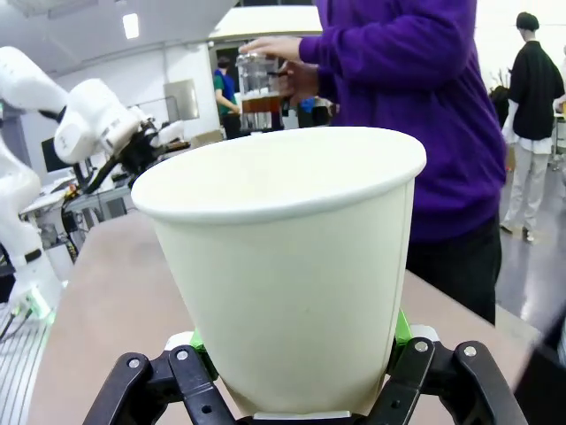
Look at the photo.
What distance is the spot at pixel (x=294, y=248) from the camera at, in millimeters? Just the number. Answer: 61
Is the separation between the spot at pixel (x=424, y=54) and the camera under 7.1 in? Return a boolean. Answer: False
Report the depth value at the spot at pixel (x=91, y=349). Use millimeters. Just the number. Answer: 394
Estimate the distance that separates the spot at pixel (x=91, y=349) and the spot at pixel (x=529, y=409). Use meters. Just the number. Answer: 0.523
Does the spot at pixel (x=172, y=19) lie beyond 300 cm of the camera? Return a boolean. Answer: True
